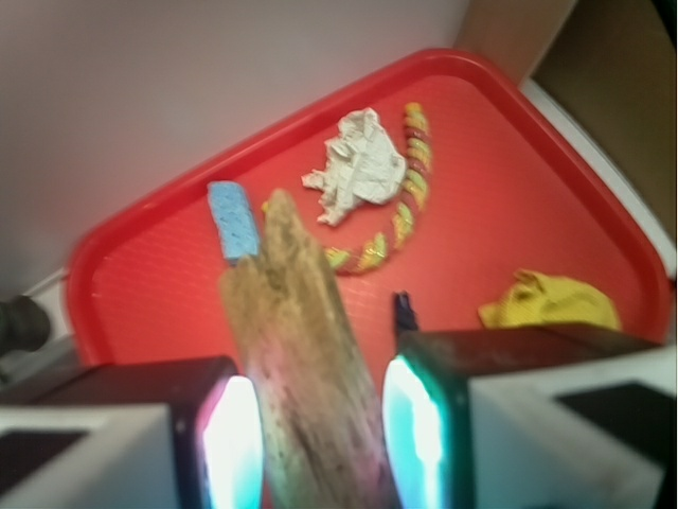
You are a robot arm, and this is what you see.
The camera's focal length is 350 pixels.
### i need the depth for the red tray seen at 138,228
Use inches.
11.3 inches.

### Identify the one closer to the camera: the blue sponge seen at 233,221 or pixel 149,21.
Going with pixel 149,21.

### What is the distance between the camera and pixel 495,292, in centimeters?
Roughly 25.9 centimeters from the viewpoint.

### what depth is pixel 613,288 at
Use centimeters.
Roughly 25.6 centimeters.

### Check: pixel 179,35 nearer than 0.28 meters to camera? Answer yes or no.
Yes.

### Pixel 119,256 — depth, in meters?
The camera is 0.283 meters from pixel 119,256.

